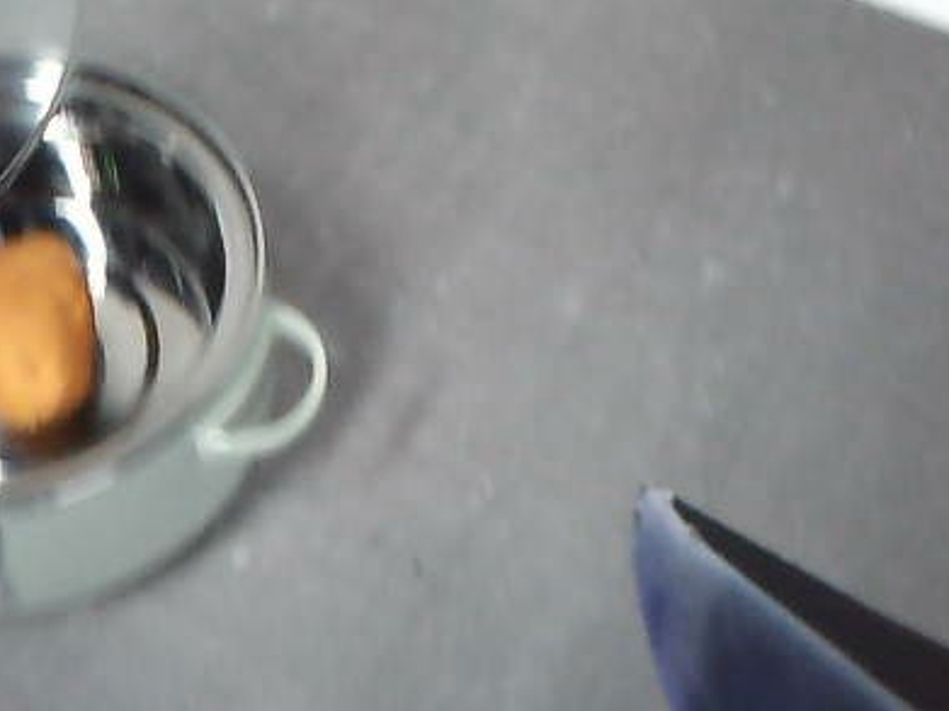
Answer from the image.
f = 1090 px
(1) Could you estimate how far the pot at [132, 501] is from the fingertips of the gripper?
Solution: 31.7 centimeters
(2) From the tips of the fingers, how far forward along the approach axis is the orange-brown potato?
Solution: 32.3 centimeters
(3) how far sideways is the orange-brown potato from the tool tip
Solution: Left: 12.8 centimeters
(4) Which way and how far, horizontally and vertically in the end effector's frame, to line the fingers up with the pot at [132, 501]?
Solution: Left: 7.4 centimeters, down: 16.0 centimeters
